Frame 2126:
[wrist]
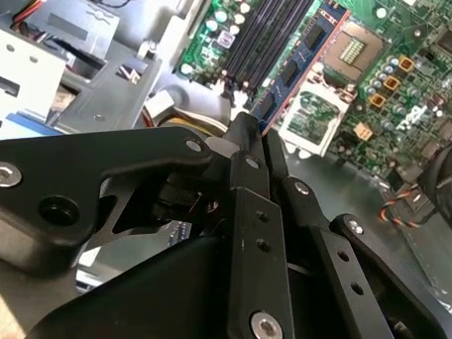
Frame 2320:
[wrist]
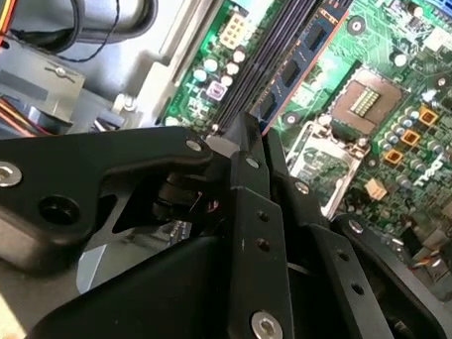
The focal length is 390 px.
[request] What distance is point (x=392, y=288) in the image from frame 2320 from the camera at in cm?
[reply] About 9.9 cm.
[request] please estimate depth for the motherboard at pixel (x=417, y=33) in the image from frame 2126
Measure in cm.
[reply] About 30.4 cm.
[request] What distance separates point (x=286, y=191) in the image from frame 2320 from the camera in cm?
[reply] About 12.1 cm.
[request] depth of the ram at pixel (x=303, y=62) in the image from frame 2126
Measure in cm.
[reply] About 14.1 cm.
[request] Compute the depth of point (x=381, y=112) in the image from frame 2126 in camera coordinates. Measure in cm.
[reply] About 34.2 cm.
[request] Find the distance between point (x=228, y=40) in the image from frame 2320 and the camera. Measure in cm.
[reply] About 23.7 cm.
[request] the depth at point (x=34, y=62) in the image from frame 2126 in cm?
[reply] About 17.3 cm.
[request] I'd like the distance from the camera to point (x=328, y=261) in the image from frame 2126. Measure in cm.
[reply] About 8.8 cm.
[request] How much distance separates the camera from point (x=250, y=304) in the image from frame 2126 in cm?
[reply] About 6.7 cm.
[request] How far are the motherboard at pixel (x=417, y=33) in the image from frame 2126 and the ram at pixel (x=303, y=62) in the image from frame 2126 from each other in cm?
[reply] About 21.7 cm.
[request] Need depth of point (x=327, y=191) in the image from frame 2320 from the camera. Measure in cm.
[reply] About 31.1 cm.
